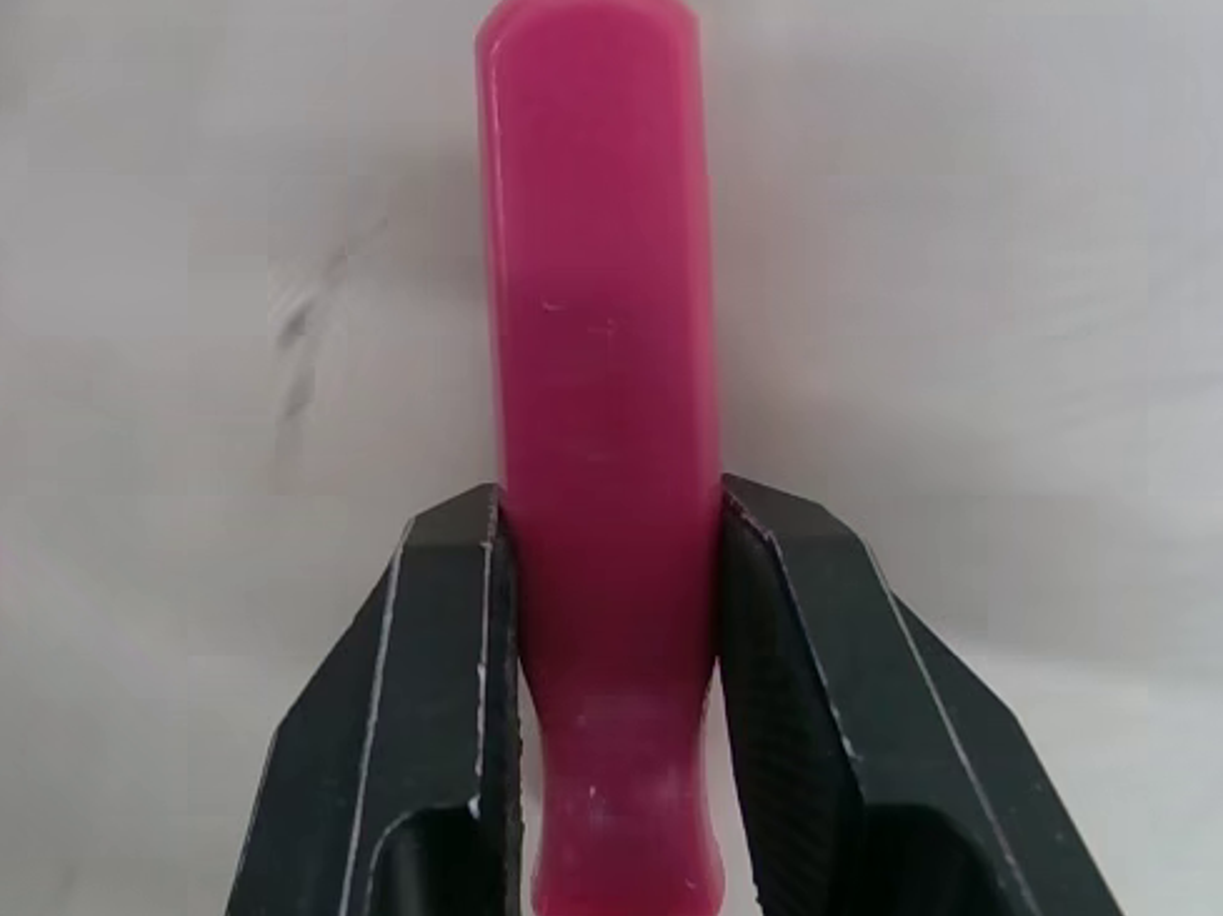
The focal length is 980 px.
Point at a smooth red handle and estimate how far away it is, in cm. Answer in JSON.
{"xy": [588, 53], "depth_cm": 8.3}
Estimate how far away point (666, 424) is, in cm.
8.6
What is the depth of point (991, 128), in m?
0.09
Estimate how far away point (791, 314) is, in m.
0.09
